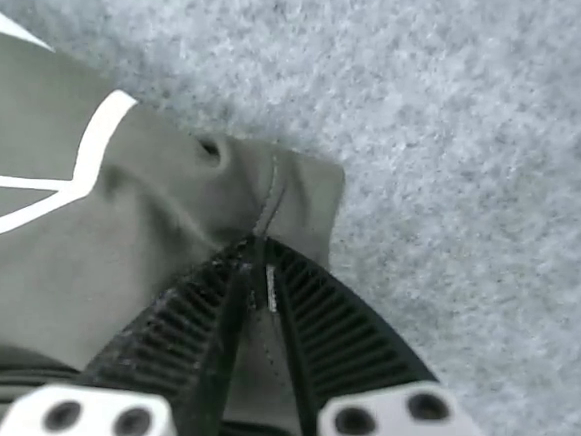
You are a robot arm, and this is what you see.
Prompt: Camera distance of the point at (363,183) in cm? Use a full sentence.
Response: The distance between the lens and the point at (363,183) is 12.4 centimetres.

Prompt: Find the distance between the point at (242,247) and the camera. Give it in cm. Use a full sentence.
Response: The z-distance from the camera to the point at (242,247) is 12.3 centimetres.

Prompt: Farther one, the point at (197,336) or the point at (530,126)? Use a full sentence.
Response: Given the point at (197,336) and the point at (530,126), the farther one from the lens is the point at (530,126).

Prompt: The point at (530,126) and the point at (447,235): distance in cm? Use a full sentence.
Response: The estimated distance from the point at (447,235) to the point at (530,126) is 3.6 centimetres.

